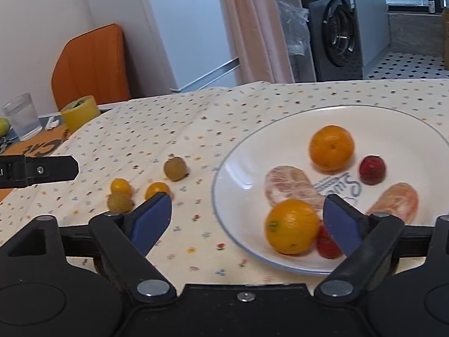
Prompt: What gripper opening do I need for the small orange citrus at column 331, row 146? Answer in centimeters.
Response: 4.0 centimeters

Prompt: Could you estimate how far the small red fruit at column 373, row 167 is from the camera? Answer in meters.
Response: 0.252 meters

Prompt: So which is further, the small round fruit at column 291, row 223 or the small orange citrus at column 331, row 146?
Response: the small orange citrus

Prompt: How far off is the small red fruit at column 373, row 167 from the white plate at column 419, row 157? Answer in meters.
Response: 0.045 meters

